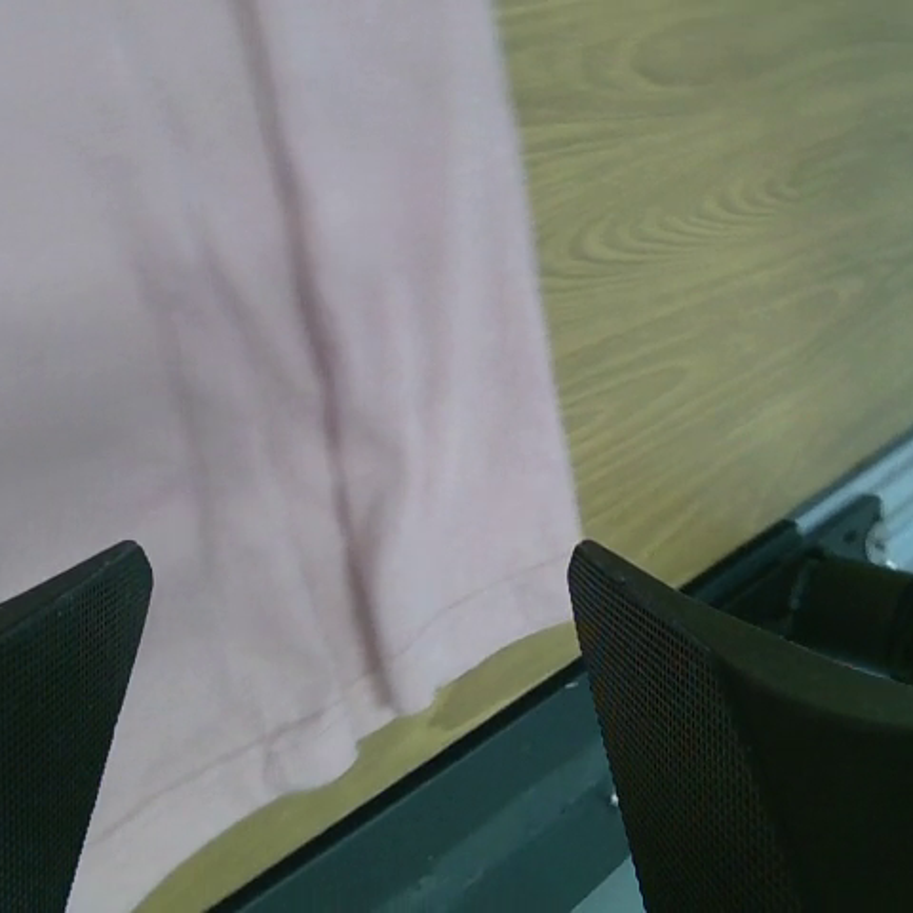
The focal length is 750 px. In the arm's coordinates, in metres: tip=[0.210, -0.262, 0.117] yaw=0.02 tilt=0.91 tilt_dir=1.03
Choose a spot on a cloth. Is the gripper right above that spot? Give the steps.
Cloth: pixel (172, 276)
Going straight down, the gripper lands at: (178, 485)
Error right in the picture ≈ 0.000 m
Error up in the picture ≈ 0.064 m
Picture right, in the arm's axes = (cos(yaw), sin(yaw)) = (cos(0.02), sin(0.02)) = (1.000, 0.020)
Picture up, in the arm's axes = (-sin(yaw), cos(yaw)) = (-0.020, 1.000)
Move = error right × picture right + error up × picture up = 0.000 × (1.000, 0.020) + 0.064 × (-0.020, 1.000) = (-0.001, 0.064) m
New position = tip + move = (0.210, -0.262) + (-0.001, 0.064) = (0.209, -0.198) m
Length of the move = √((-0.001)² + 0.064²) = 0.064 m
Lined up (within 0.02 m)? 0.064 ≥ 0.02, so no
